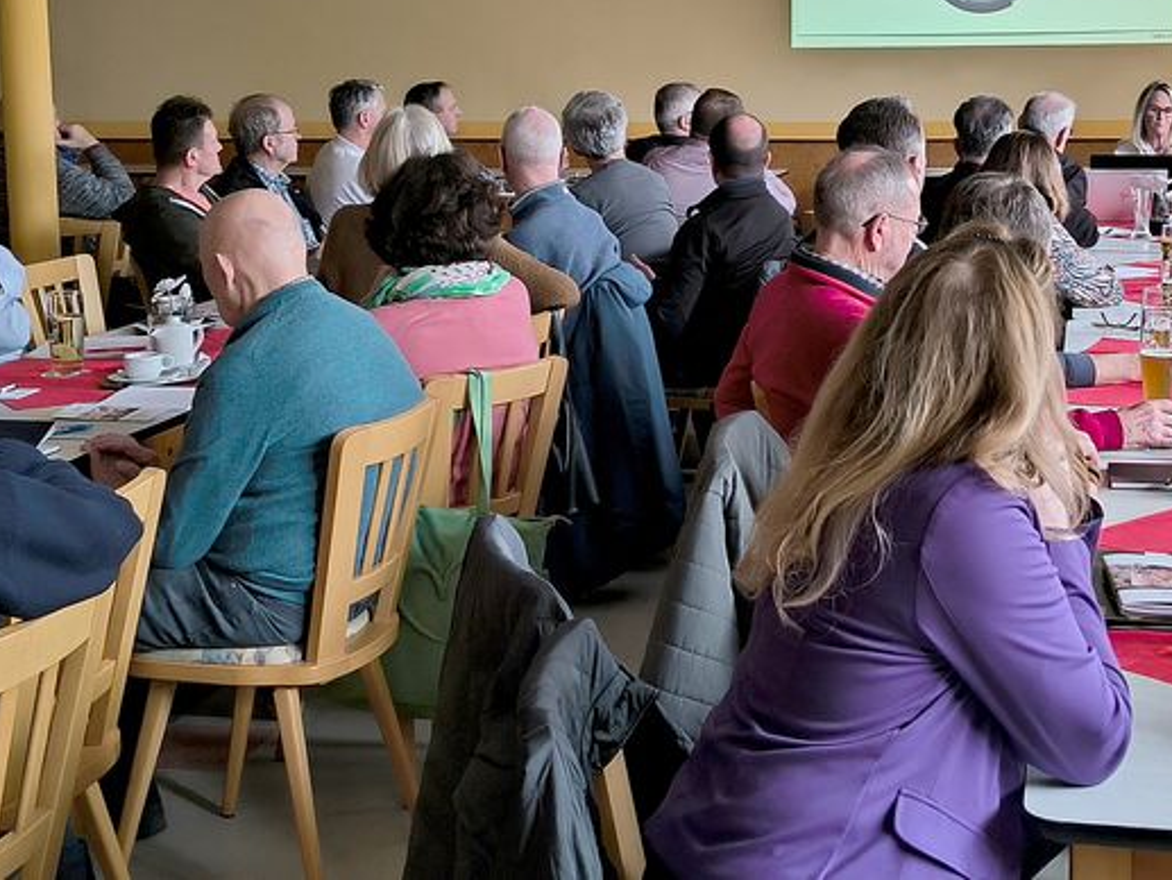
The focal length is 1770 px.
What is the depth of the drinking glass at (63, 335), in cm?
417.2
